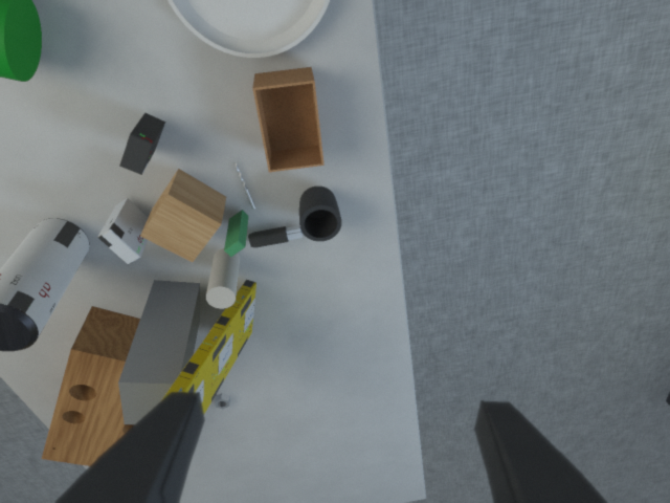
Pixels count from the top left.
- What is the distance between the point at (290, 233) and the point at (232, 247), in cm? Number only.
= 8
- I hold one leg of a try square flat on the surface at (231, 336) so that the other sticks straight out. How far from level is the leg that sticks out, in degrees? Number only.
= 20
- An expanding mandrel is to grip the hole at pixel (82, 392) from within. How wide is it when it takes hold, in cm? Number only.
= 3
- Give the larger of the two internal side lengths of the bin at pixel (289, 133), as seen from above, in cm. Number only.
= 7
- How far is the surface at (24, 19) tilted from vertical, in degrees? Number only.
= 0
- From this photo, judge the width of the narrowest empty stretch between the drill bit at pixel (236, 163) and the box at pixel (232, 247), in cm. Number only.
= 1
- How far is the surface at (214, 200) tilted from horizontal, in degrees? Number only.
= 90
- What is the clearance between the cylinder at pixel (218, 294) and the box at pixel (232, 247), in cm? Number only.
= 3
